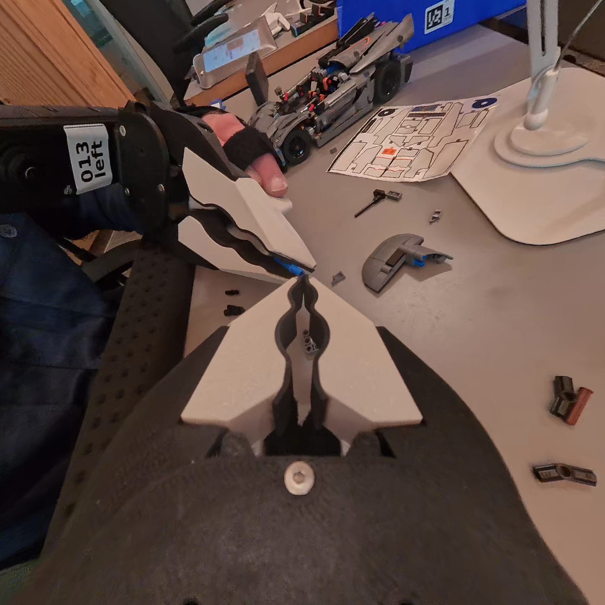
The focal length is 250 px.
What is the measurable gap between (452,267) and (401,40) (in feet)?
1.137

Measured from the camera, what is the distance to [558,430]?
5.83 inches

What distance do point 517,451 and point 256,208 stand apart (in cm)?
20.9

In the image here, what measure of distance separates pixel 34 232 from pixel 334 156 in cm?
39.5

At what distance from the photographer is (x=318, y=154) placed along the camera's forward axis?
0.381 meters

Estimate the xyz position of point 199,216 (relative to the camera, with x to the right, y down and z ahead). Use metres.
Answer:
(-0.069, -0.058, 0.170)

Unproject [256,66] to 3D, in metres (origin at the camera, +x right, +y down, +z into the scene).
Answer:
(-0.091, -0.472, 0.509)

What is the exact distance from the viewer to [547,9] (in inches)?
8.72

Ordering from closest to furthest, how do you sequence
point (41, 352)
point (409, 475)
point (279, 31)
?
point (409, 475) → point (41, 352) → point (279, 31)

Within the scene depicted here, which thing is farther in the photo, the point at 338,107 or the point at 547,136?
the point at 338,107

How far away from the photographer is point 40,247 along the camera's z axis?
310mm

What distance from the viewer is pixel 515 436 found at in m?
0.153

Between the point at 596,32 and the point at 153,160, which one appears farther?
the point at 596,32

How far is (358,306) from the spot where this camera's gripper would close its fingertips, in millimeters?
97

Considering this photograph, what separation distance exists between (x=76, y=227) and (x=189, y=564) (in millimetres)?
511

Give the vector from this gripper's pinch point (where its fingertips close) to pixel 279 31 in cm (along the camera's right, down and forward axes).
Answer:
(-5.8, -68.3, 50.0)

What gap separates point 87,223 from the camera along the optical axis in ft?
1.282

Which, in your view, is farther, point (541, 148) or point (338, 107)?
point (338, 107)

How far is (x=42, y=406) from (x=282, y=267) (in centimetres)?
31.8

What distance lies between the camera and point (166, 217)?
18.2 cm

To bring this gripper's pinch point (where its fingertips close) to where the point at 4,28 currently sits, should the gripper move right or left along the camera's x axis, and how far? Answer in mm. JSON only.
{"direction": "left", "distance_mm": 525}

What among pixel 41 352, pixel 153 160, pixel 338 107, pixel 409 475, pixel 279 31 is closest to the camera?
pixel 409 475

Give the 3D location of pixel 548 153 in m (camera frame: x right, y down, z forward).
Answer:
(0.224, -0.135, 0.231)

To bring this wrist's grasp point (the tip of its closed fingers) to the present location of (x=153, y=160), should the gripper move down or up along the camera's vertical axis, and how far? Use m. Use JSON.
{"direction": "up", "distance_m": 0.076}

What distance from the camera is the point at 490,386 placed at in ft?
0.556

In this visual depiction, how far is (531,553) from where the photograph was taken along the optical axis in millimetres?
44

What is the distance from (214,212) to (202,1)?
5811 mm
